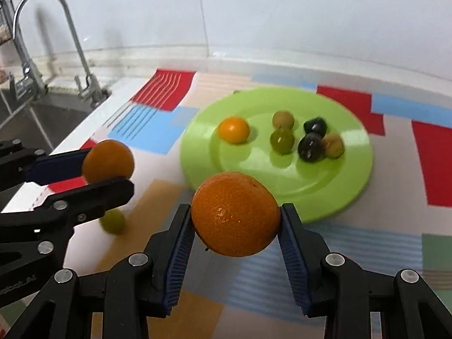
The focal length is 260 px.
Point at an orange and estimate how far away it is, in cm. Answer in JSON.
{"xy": [235, 215], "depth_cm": 10.2}
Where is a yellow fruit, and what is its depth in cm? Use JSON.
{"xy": [233, 129], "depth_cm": 30.0}
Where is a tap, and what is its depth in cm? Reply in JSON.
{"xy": [92, 93], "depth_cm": 45.4}
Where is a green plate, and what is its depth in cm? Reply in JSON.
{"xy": [320, 188], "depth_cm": 24.9}
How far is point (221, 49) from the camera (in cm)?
42.3
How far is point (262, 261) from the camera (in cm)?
20.8
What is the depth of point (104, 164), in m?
0.135
